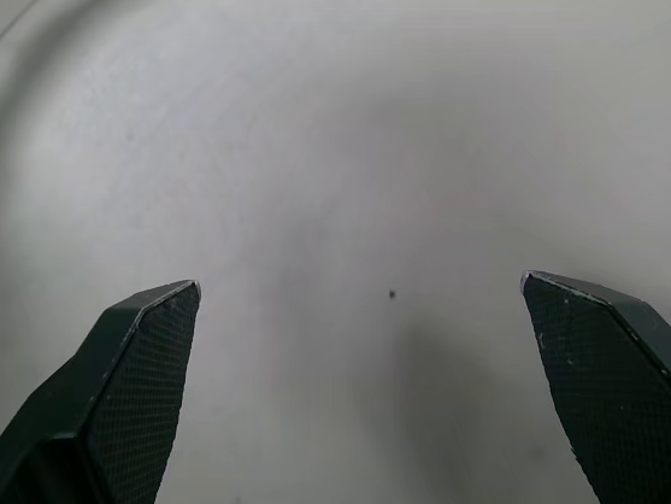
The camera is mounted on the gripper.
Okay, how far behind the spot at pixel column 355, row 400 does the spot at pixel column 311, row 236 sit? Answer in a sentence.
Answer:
The depth of the spot at pixel column 311, row 236 minus the depth of the spot at pixel column 355, row 400 comes out to 3.2 centimetres.
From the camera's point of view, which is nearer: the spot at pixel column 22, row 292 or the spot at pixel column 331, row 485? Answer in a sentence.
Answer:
Looking at the spot at pixel column 22, row 292 and the spot at pixel column 331, row 485, the camera sits closer to the spot at pixel column 331, row 485.
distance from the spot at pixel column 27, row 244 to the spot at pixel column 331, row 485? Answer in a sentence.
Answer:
A straight line from the spot at pixel column 27, row 244 to the spot at pixel column 331, row 485 would be 17.9 centimetres long.
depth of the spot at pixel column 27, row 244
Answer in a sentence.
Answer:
The z-distance from the camera to the spot at pixel column 27, row 244 is 20.6 centimetres.
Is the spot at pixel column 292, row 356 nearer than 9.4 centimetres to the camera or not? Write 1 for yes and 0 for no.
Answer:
0
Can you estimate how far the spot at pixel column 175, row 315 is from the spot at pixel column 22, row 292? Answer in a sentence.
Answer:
The spot at pixel column 22, row 292 and the spot at pixel column 175, row 315 are 14.4 centimetres apart.
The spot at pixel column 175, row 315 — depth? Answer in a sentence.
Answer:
Seen from the camera, the spot at pixel column 175, row 315 lies at a depth of 8.7 centimetres.
